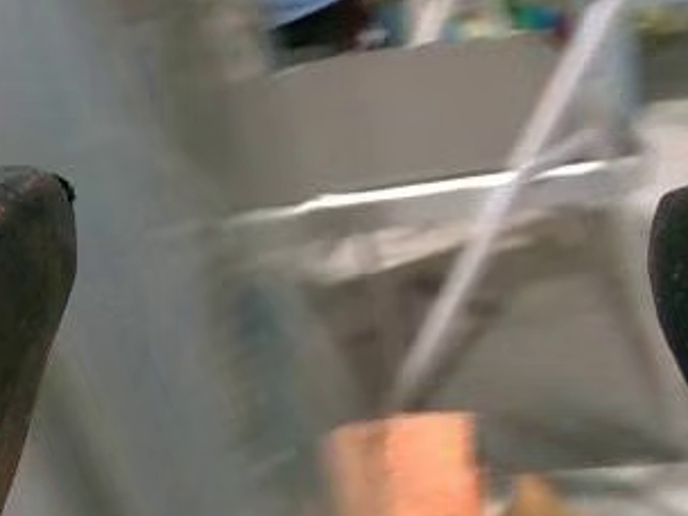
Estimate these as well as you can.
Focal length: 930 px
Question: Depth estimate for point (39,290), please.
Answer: About 90 millimetres.

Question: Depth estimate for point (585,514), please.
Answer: About 1033 millimetres.

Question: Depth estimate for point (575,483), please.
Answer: About 1062 millimetres.

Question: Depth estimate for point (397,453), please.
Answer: About 899 millimetres.

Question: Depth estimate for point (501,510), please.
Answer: About 1037 millimetres.

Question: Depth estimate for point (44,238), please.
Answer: About 92 millimetres.

